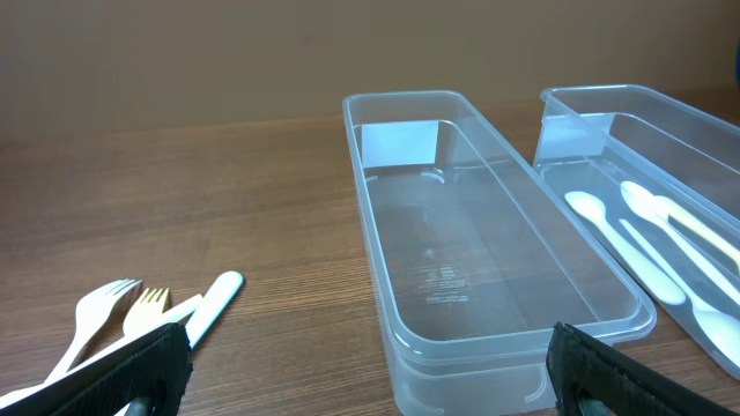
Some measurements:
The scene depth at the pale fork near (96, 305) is 286 millimetres.
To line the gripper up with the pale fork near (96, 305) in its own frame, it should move 210 millimetres left and 121 millimetres down.
